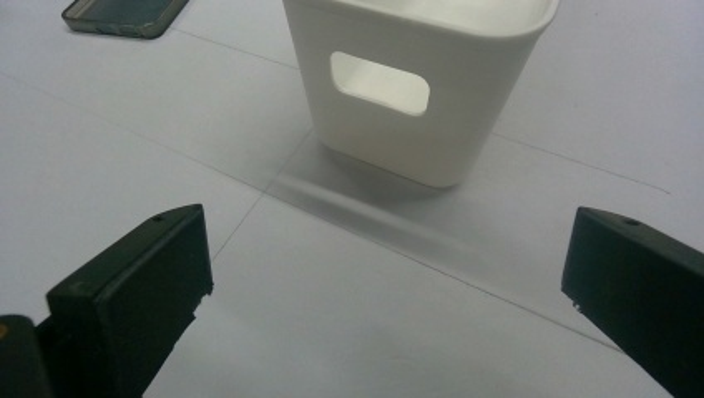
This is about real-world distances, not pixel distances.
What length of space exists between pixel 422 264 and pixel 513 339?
0.159 feet

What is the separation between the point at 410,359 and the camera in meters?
0.148

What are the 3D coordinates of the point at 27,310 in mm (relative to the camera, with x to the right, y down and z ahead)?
(-147, 51, 163)

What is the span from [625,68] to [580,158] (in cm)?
9.1

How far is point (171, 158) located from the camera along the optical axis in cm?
20.7

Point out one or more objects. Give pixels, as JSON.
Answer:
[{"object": "bin", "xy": [424, 92]}]

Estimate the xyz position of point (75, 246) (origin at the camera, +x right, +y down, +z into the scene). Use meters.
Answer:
(-0.138, 0.024, 0.180)

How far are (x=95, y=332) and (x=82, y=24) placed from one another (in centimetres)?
30.9

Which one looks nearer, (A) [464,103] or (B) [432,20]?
(B) [432,20]

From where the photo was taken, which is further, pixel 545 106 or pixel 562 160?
pixel 545 106

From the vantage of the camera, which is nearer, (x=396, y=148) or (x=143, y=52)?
(x=396, y=148)

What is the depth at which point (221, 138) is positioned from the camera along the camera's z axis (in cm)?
21.4

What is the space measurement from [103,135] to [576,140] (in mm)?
281

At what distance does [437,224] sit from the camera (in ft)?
0.591

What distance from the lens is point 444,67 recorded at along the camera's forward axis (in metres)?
0.119

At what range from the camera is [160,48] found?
262 mm

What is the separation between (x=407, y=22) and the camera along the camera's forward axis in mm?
111

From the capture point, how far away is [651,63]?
238mm
